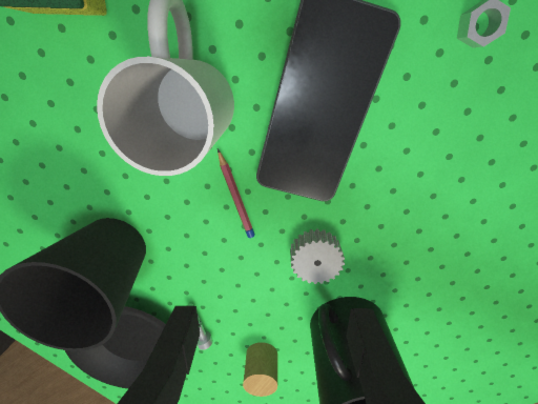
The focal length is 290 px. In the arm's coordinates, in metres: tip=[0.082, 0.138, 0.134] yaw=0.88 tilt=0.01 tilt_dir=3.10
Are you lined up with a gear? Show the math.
Gear: pixel (316, 257)
Spot straight below the gripper: (275, 185)
Error right in the picture ≈ 0.041 m
Error up in the picture ≈ -0.069 m
Picture right, in the arm's axes = (cos(yaw), sin(yaw)) = (cos(0.88), sin(0.88)) = (0.637, 0.771)
Picture up, in the arm's axes = (-sin(yaw), cos(yaw)) = (-0.771, 0.637)
Move = error right × picture right + error up × picture up = 0.041 × (0.637, 0.771) + (-0.069) × (-0.771, 0.637) = (0.079, -0.012) m
Target = tip + move = (0.082, 0.138) + (0.079, -0.012) = (0.161, 0.126) m
Length of the move = √(0.079² + (-0.012)²) = 0.080 m
Lined up (within 0.02 m)? 0.080 ≥ 0.02, so no
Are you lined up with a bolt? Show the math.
Bolt: pixel (204, 336)
Spot straight below the gripper: (275, 185)
Error right in the picture ≈ -0.081 m
Error up in the picture ≈ -0.190 m
Picture right, in the arm's axes = (cos(yaw), sin(yaw)) = (cos(0.88), sin(0.88)) = (0.637, 0.771)
Picture up, in the arm's axes = (-sin(yaw), cos(yaw)) = (-0.771, 0.637)
Move = error right × picture right + error up × picture up = -0.081 × (0.637, 0.771) + (-0.190) × (-0.771, 0.637) = (0.095, -0.183) m
Target = tip + move = (0.082, 0.138) + (0.095, -0.183) = (0.177, -0.045) m
Length of the move = √(0.095² + (-0.183)²) = 0.206 m
Lined up (within 0.02 m)? 0.206 ≥ 0.02, so no
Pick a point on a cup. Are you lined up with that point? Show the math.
Cup: pixel (67, 298)
Spot straight below the gripper: (275, 185)
Error right in the picture ≈ -0.192 m
Error up in the picture ≈ -0.098 m
Picture right, in the arm's axes = (cos(yaw), sin(yaw)) = (cos(0.88), sin(0.88)) = (0.637, 0.771)
Picture up, in the arm's axes = (-sin(yaw), cos(yaw)) = (-0.771, 0.637)
Move = error right × picture right + error up × picture up = -0.192 × (0.637, 0.771) + (-0.098) × (-0.771, 0.637) = (-0.047, -0.210) m
Target = tip + move = (0.082, 0.138) + (-0.047, -0.210) = (0.035, -0.072) m
Length of the move = √((-0.047)² + (-0.210)²) = 0.215 m
Lined up (within 0.02 m)? 0.215 ≥ 0.02, so no
